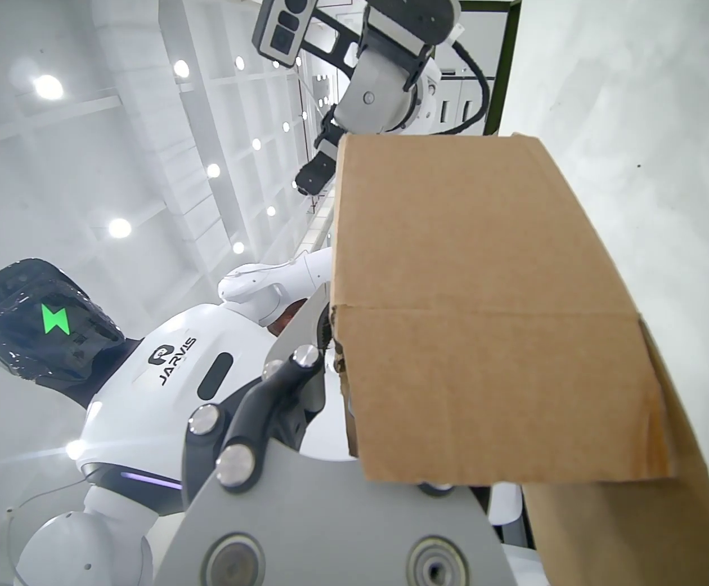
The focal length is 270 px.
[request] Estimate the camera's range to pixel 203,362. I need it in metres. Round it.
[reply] 0.36 metres
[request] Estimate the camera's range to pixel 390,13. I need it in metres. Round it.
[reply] 0.13 metres
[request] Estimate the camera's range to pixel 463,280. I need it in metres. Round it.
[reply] 0.07 metres
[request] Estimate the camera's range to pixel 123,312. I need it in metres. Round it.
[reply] 3.37 metres
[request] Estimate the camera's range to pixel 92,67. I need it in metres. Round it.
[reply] 2.65 metres
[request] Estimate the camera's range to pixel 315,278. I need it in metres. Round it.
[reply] 0.55 metres
